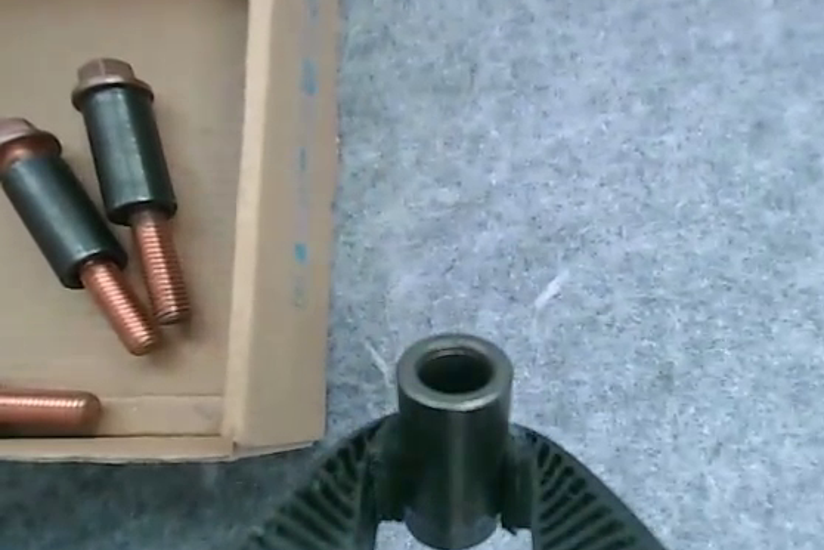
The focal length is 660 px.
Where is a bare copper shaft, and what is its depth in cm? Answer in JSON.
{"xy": [99, 275], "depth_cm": 18.1}
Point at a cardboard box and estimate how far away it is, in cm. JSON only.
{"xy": [231, 39], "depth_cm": 20.3}
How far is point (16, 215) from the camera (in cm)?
19.9
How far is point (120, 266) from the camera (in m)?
0.188
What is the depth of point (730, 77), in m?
0.194
